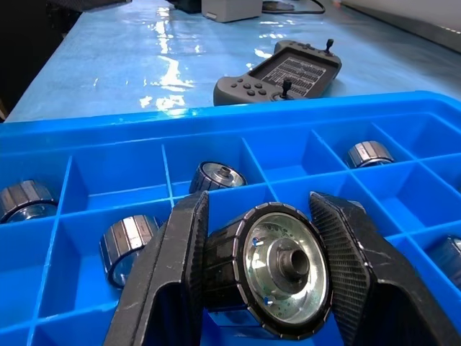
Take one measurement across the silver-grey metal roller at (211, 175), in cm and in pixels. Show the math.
Physical size: about 2.7 cm
Edge pixels: (193, 178), (238, 171)
Size in the image = sqrt((238 - 193)^2 + (178 - 171)^2) = 46 px
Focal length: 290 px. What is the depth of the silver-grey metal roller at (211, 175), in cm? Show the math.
Distance from the camera = focal length * physical size / size in the image = 290 * 2.7 / 46 = 17.0 cm
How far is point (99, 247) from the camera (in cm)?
13.3
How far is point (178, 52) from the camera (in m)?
0.417
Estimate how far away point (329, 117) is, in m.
0.197
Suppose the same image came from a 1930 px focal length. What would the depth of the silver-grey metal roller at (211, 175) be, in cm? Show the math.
Distance from the camera = focal length * physical size / size in the image = 1930 * 2.7 / 46 = 113.3 cm
